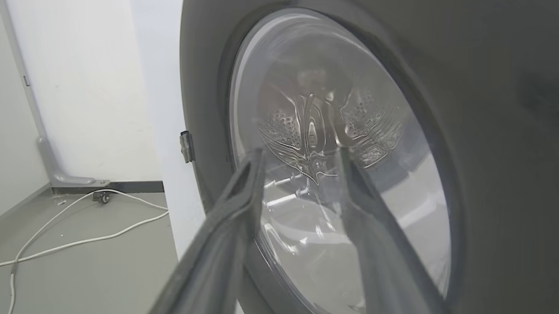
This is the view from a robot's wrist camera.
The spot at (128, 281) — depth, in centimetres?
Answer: 83.0
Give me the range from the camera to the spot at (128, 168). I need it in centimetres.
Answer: 120.4
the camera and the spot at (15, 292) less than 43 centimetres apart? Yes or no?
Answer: no
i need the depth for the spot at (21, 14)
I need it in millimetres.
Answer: 963
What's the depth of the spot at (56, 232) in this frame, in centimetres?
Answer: 103.1
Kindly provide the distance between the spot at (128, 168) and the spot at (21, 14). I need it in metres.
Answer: 0.605
